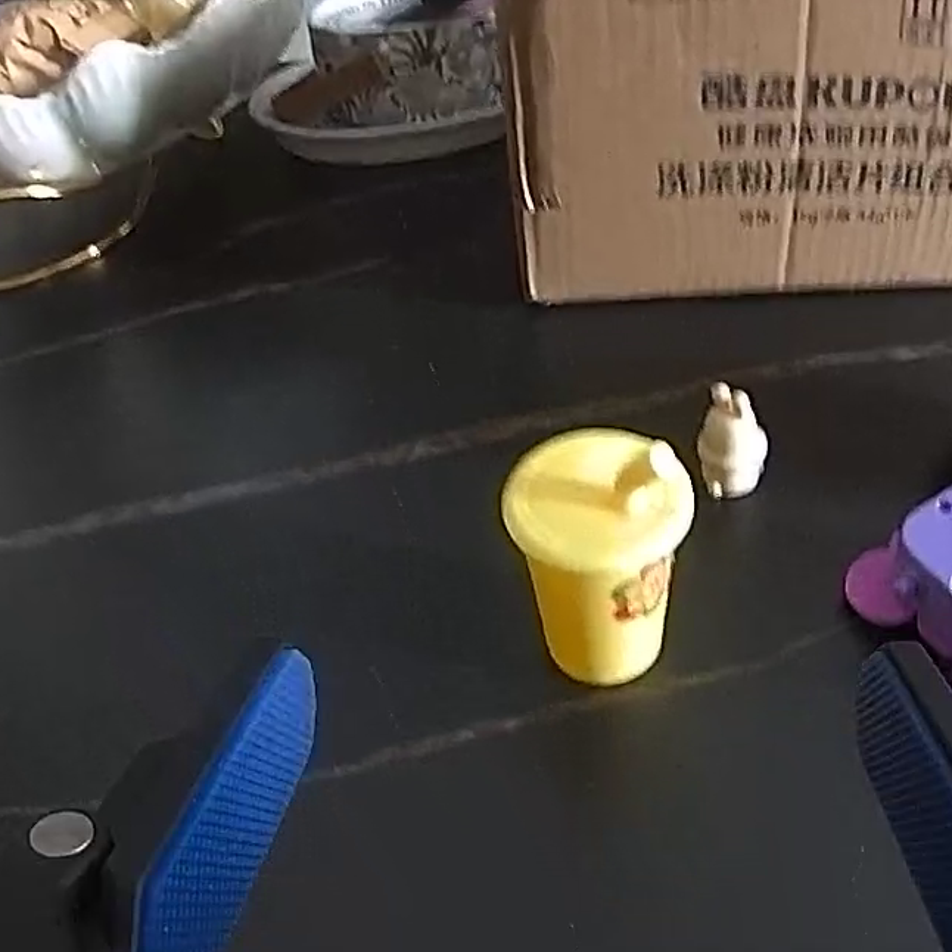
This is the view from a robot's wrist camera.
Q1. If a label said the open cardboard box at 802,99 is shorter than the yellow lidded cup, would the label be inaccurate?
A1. yes

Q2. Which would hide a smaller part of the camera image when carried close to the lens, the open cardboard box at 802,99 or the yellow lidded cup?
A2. the yellow lidded cup

